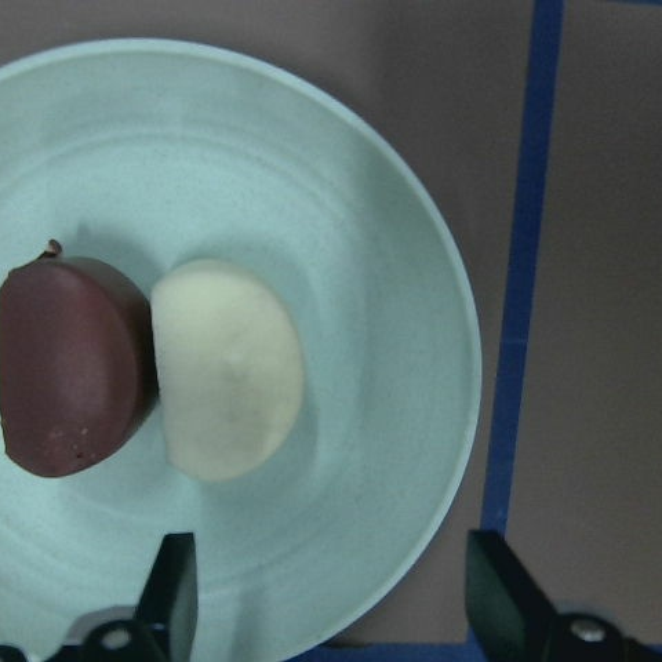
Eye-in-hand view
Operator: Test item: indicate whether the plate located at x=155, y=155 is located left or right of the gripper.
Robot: left
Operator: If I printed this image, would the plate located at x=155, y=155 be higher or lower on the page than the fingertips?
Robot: higher
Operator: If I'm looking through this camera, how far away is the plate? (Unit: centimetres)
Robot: 20.0
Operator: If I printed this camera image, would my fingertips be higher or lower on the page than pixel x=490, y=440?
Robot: lower
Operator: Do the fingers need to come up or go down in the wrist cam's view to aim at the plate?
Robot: up
